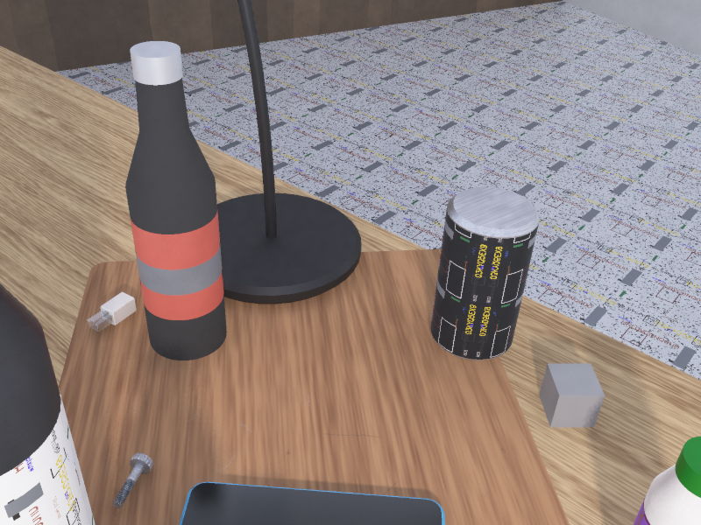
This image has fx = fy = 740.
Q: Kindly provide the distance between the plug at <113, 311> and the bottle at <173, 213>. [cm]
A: 14.0 cm.
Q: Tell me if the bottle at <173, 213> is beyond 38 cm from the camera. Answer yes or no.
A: Yes.
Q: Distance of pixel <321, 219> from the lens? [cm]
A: 69.7 cm.
